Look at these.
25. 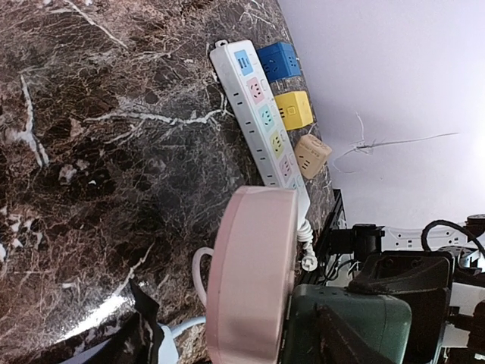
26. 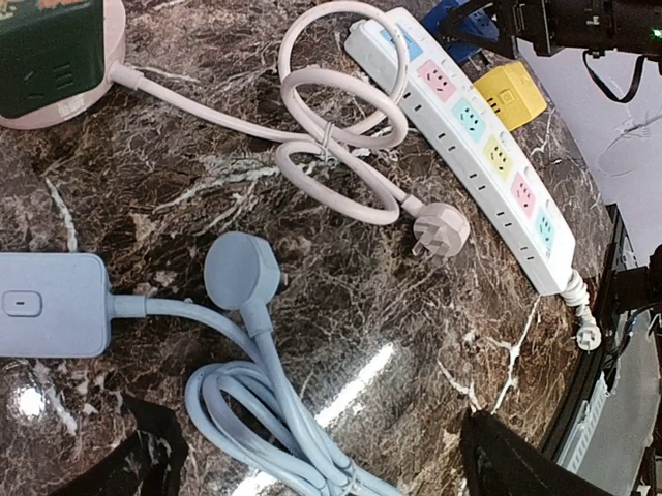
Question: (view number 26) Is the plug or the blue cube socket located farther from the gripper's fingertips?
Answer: blue cube socket

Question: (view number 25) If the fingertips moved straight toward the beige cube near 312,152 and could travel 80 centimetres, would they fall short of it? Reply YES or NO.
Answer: NO

